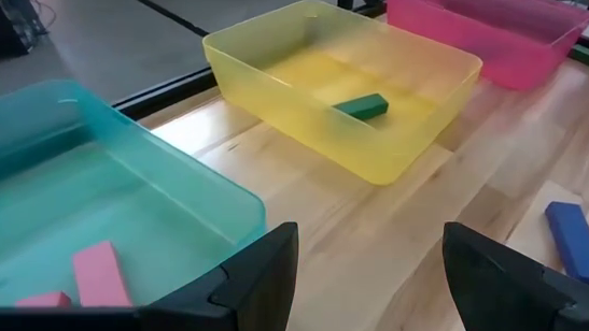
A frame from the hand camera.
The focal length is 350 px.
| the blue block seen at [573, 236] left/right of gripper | right |
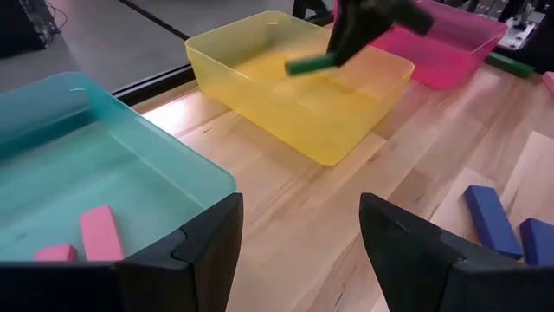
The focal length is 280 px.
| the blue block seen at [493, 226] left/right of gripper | right |
